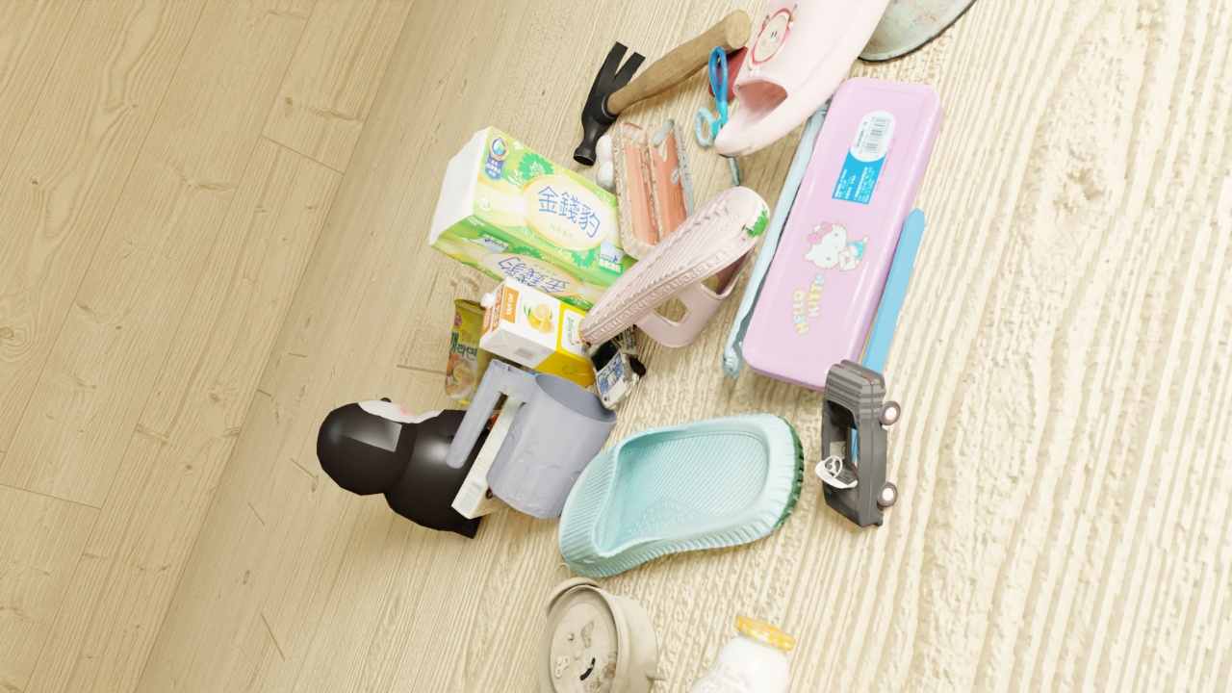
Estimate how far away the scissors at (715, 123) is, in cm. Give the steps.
Edge pixels: (718, 46), (734, 185)
True size parallel to the image plane ≈ 12.2 cm
Size in the image = √((734 - 718)² + (185 - 46)²) = 140 px
Focal length ≈ 880 px
Depth = focal length · true size / size in the image = 880 · 12.2 / 140 = 76.7 cm
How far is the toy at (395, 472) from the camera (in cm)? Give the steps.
Edge pixels: (316, 442), (484, 442)
True size parallel to the image plane ≈ 17.8 cm
Size in the image = 484 - 316 = 168 px
Depth = focal length · true size / size in the image = 880 · 17.8 / 168 = 93.2 cm
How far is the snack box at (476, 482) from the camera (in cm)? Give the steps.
Edge pixels: (508, 364), (472, 518)
True size parallel to the image plane ≈ 15.4 cm
Size in the image = √((508 - 472)² + (518 - 364)²) = 158 px
Depth = focal length · true size / size in the image = 880 · 15.4 / 158 = 85.8 cm
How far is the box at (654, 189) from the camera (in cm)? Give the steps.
Edge pixels: (625, 121), (641, 258)
True size parallel to the image plane ≈ 13.1 cm
Size in the image = √((641 - 625)² + (258 - 121)²) = 138 px
Depth = focal length · true size / size in the image = 880 · 13.1 / 138 = 83.5 cm
